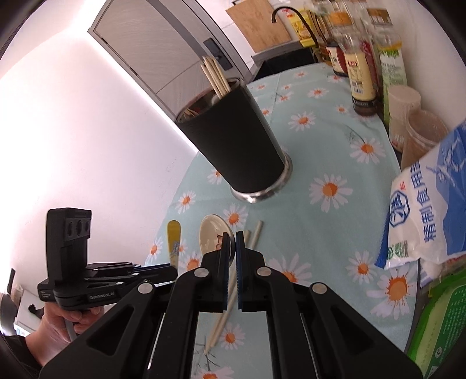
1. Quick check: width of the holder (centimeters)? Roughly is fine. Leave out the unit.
10
